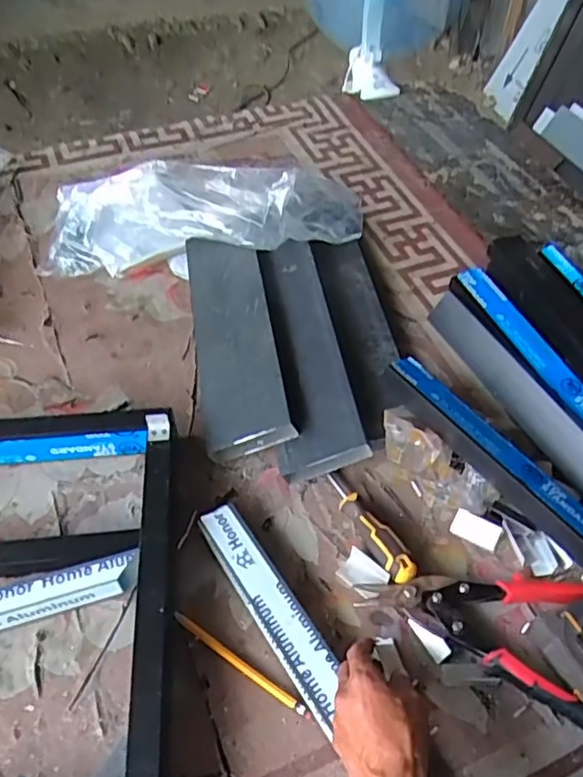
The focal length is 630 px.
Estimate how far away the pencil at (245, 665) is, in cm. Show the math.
Edges: (174, 615), (305, 714)
Physical span across the view ~ 14.8 cm
Apparent span = sqrt((305 - 174)**2 + (714 - 615)**2) = 164 px
Distance = focal length * physical span / apparent span = 630 * 14.8 / 164 = 56.9 cm
